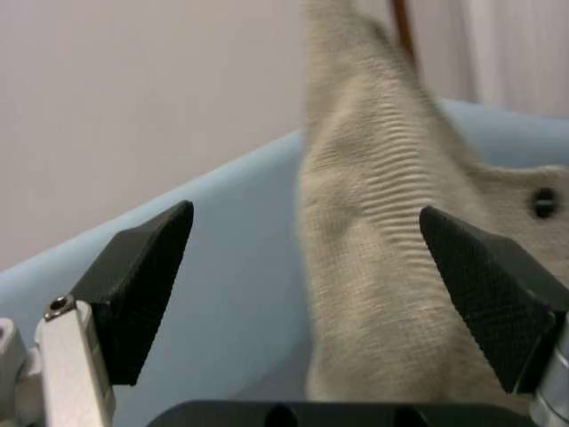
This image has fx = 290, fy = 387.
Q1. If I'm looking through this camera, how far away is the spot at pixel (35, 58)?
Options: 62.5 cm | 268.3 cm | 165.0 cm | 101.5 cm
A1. 62.5 cm

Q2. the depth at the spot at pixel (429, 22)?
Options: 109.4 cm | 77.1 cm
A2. 109.4 cm

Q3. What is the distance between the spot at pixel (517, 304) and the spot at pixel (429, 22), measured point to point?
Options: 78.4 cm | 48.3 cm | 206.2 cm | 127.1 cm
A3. 127.1 cm

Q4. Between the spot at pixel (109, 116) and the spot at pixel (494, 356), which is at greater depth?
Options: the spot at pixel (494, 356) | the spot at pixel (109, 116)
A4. the spot at pixel (109, 116)

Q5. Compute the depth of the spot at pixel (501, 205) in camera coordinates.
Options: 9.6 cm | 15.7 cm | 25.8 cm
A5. 25.8 cm

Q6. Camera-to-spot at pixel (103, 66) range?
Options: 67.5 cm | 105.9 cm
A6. 67.5 cm

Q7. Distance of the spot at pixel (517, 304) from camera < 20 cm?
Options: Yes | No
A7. Yes

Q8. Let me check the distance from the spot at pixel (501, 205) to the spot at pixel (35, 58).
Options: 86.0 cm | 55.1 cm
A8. 86.0 cm

